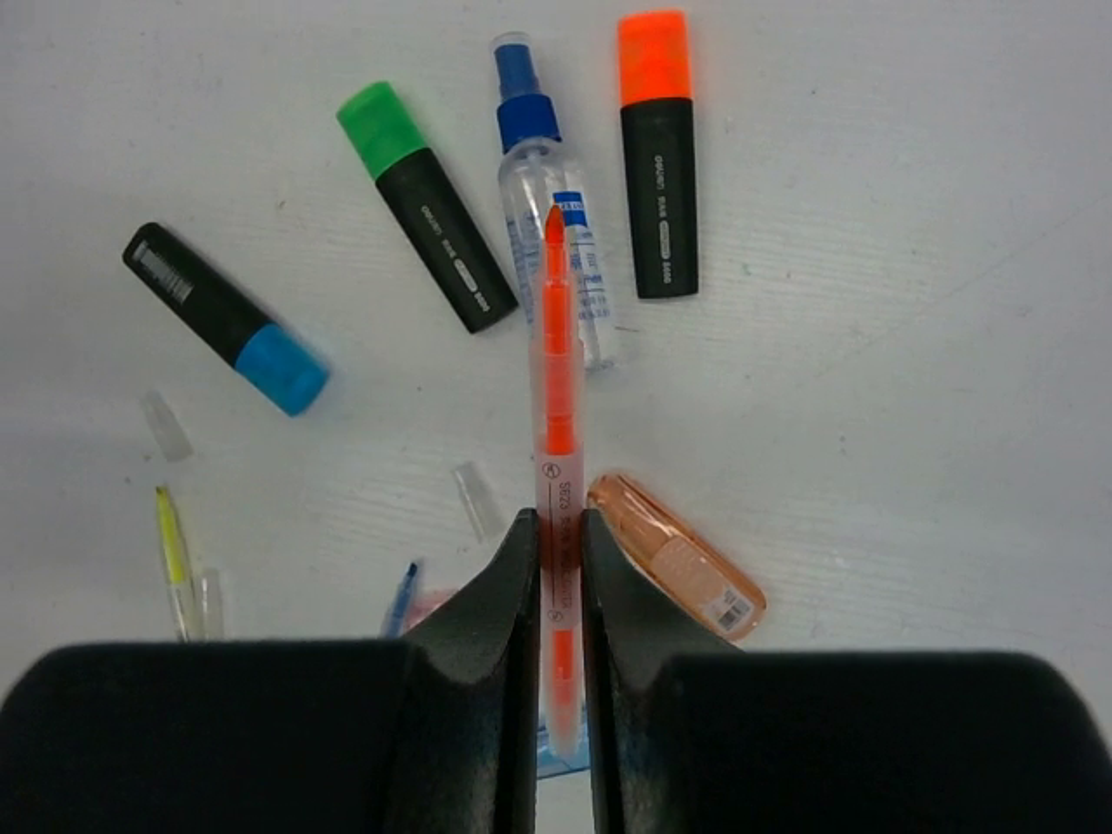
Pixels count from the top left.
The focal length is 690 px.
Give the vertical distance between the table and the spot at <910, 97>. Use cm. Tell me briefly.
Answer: It's 0.0cm up.
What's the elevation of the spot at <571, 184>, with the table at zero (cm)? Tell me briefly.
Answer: It's 2.4cm up.
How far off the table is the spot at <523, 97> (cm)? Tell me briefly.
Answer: Its height is 2.4cm.
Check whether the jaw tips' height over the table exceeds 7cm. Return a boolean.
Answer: true
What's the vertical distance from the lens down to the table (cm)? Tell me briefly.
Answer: It's 28.2cm up.
